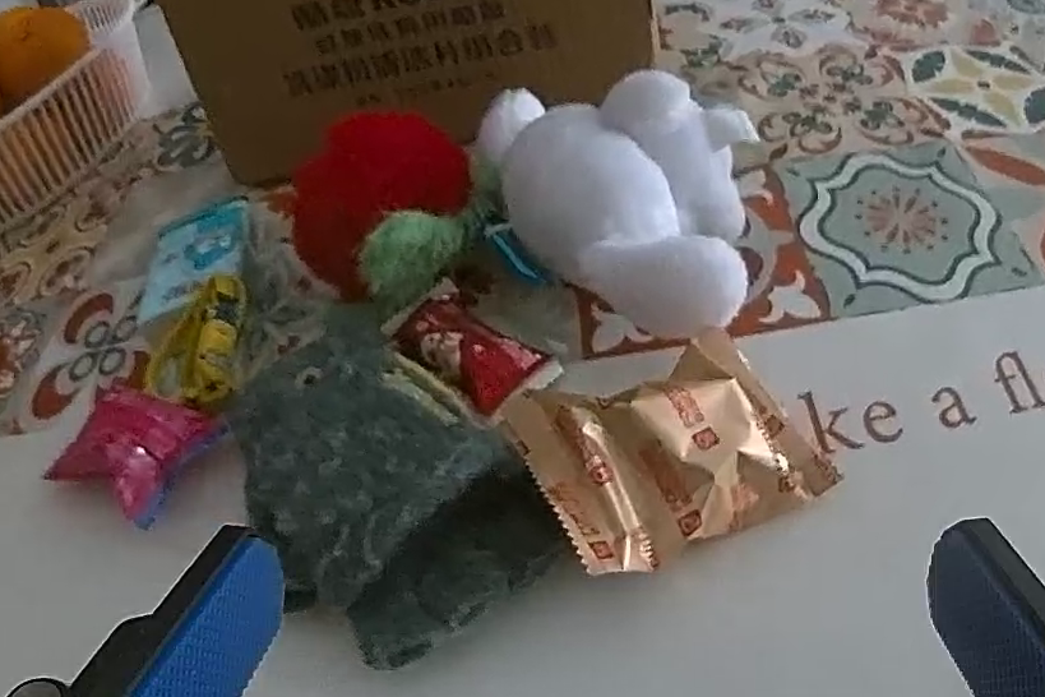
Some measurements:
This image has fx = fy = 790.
Query: Turn the image a quarter turn anticlockwise: which of the white plush toy or the gold biscuit packet @ (688, 457) is then nearer the left-hand edge?
Result: the white plush toy
Query: Would the gold biscuit packet @ (688, 457) have a smaller row number than the white plush toy in an image array where row 0 is the top?
Result: no
Query: Which side of centre would the gold biscuit packet @ (688, 457) appear on in a copy of this photo wrongly mirrored left-to-right once, right or left?
Result: left
